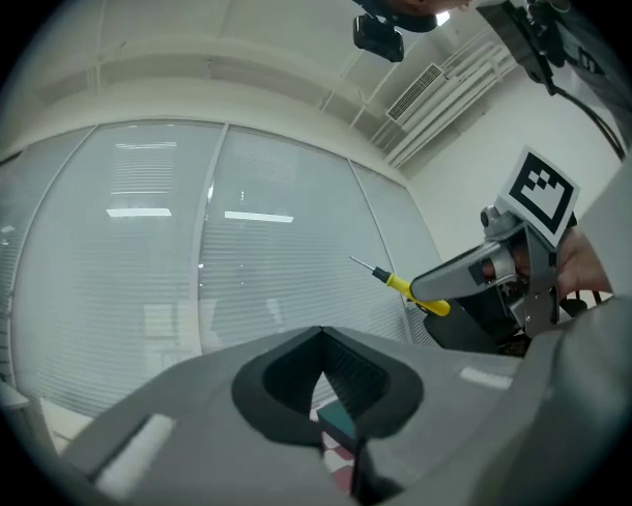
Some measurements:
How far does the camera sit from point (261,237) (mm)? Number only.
638
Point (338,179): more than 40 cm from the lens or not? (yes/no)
Yes.
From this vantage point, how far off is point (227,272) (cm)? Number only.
52.2
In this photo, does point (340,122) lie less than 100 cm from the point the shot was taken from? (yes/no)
No.
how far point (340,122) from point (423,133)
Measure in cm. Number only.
111.9
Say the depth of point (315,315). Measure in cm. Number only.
61.2
